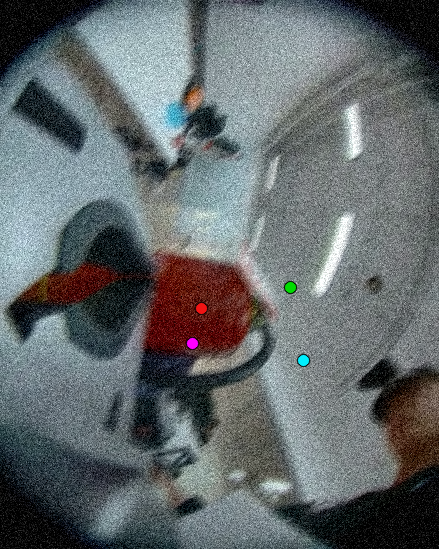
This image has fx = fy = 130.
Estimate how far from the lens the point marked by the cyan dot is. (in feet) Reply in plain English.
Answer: 6.4 feet, roughly.
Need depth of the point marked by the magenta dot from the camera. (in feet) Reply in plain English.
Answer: Somewhere near 0.4 feet.
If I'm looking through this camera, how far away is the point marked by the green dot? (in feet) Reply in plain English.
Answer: Estimated at 11.8 feet.
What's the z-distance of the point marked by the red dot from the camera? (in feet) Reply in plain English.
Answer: The point marked by the red dot sits about 0.4 feet away.
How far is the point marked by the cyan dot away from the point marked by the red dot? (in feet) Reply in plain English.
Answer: ~9.5 feet
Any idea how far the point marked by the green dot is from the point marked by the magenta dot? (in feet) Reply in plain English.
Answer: That's roughly 13.5 feet.
